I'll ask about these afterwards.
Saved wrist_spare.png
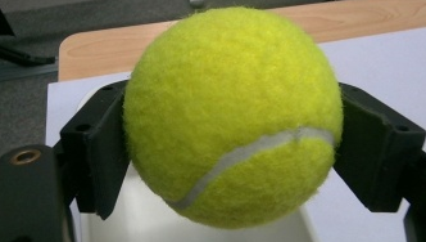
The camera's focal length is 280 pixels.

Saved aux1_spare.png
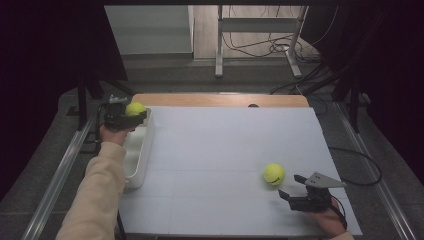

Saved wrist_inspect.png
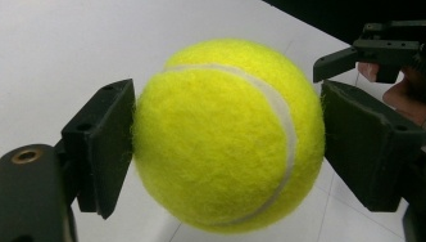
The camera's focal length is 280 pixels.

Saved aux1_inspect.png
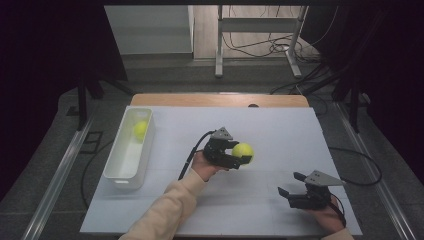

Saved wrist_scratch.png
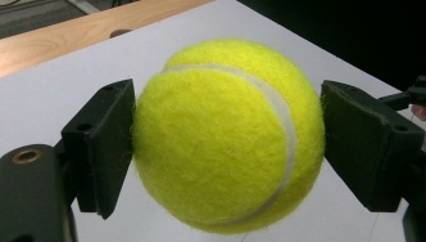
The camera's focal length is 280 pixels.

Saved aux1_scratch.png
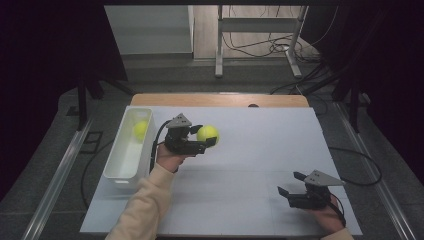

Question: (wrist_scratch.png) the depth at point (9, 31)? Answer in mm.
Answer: 1443 millimetres

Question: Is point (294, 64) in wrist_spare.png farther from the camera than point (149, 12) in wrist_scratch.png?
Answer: no

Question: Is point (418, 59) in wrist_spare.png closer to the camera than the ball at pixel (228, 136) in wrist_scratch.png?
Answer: no

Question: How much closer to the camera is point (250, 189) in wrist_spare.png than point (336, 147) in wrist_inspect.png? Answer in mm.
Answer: 26 millimetres

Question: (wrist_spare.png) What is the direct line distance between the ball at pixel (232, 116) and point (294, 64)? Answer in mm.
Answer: 22 millimetres

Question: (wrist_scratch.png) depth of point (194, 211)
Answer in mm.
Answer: 92 millimetres

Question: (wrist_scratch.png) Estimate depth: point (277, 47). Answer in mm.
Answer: 482 millimetres

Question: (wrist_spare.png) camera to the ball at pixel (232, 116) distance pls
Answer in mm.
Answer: 69 millimetres

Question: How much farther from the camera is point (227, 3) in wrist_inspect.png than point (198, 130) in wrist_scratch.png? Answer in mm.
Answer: 298 millimetres

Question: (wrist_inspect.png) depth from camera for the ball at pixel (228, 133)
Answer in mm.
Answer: 84 millimetres

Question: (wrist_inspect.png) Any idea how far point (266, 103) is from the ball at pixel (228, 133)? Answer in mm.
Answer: 14 millimetres

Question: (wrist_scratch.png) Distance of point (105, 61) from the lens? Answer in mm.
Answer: 360 millimetres

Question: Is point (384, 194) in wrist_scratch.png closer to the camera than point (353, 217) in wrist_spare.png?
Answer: yes

